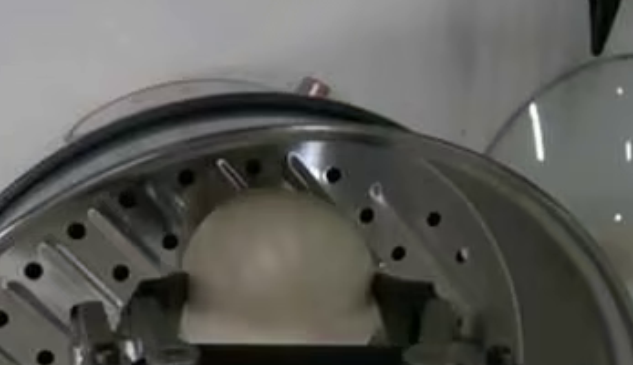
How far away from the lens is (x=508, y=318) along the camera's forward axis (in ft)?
1.001

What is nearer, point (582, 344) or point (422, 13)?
point (582, 344)

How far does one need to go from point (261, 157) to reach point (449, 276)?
0.109 meters

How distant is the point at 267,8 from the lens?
0.381 meters

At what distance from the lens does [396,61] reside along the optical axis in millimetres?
419

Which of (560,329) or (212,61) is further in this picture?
(212,61)

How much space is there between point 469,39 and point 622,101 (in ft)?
0.477

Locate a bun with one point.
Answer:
(276, 265)

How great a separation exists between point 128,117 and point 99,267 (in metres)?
0.061

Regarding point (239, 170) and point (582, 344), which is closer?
point (239, 170)

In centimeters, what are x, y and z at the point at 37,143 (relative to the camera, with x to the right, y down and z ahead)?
(-16.9, -2.4, 35.0)

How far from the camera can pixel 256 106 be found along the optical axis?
216mm

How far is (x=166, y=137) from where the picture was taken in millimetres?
195

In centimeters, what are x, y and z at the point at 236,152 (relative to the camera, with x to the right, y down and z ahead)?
(-3.3, -1.2, 24.0)

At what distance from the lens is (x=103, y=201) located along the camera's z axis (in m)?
0.226

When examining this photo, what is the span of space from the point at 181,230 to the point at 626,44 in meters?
0.396

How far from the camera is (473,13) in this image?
0.433 meters

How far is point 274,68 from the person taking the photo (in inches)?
15.40
